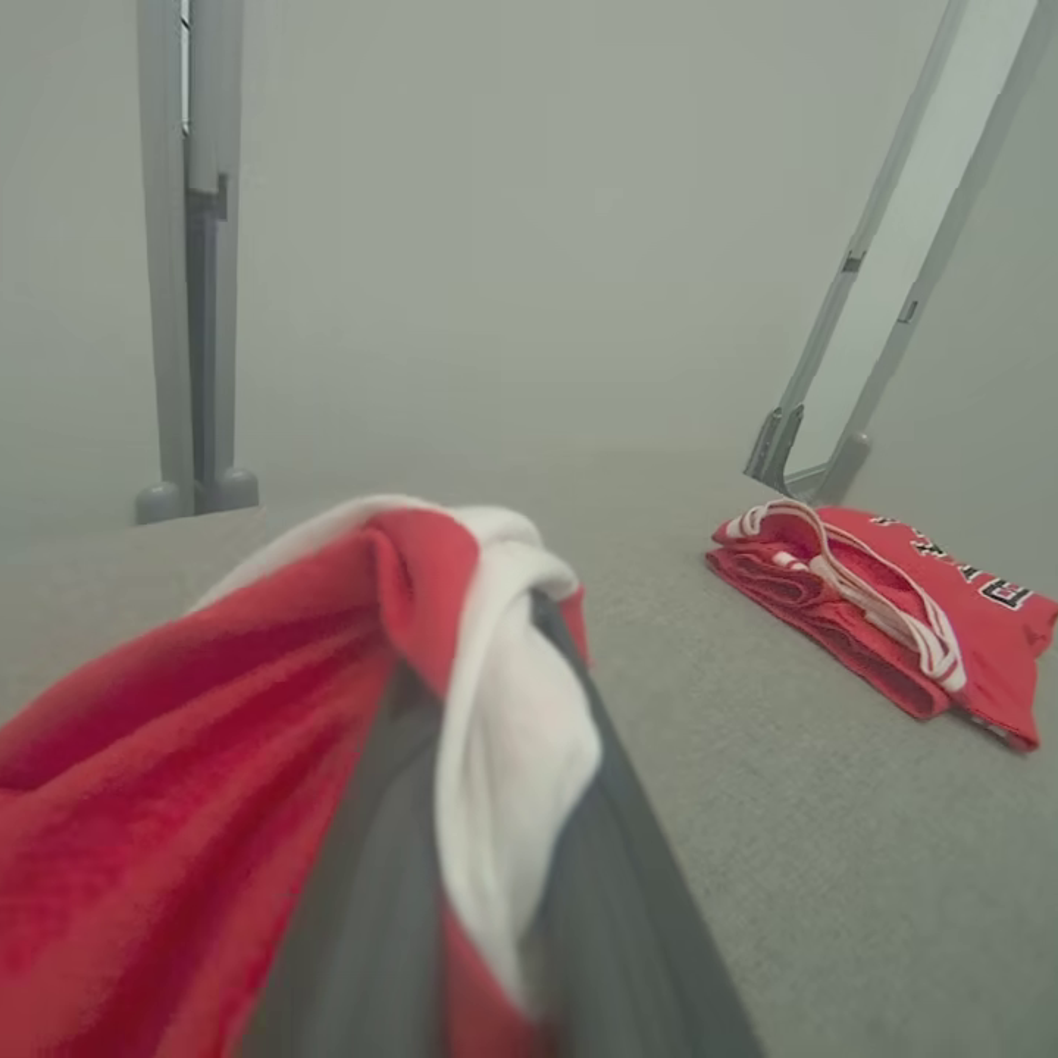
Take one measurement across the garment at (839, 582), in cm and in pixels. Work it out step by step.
Real span ≈ 19.1 cm
Edges: (725, 524), (1034, 683)
Span in pixels = √((1034 − 725)² + (683 − 524)²) = 348 px
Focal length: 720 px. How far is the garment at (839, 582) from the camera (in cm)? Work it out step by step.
Distance from the camera = focal length × real span / span in pixels = 720 × 19.1 / 348 = 39.5 cm
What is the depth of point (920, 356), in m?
1.063
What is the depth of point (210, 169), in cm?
55.9
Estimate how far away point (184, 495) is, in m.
0.693
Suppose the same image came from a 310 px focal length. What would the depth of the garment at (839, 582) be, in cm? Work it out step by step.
Distance from the camera = focal length × real span / span in pixels = 310 × 19.1 / 348 = 17.0 cm
